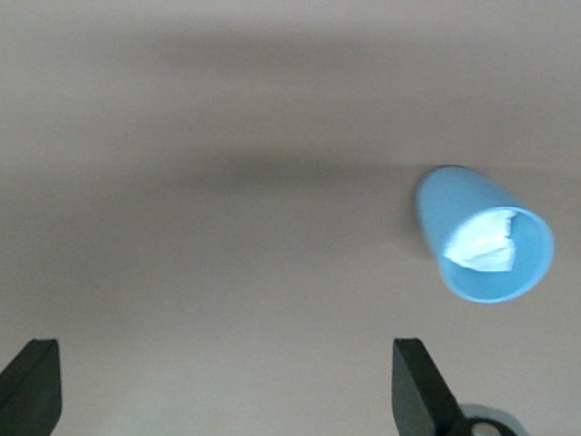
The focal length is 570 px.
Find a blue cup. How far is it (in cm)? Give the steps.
Location: (455, 193)
Endpoints: (416, 192), (535, 284)
Size in pixels = √((535 − 416)² + (284 − 192)²) = 150 px
Actual size ≈ 11.4 cm
Distance from the camera = focal length × actual size / size in pixels = 570 × 11.4 / 150 = 43.3 cm
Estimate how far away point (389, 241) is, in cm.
50.9
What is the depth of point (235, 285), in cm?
51.6
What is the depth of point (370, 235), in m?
0.506
